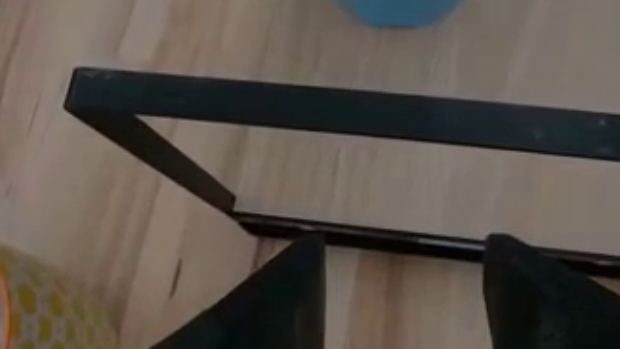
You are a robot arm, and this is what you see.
point (0, 315) depth estimate: 22.3 centimetres
farther from lens, point (90, 266) or point (67, 12): Point (67, 12)
farthest of point (39, 20) and point (481, 119): Point (39, 20)
point (432, 340) or point (33, 119) in front: Point (432, 340)
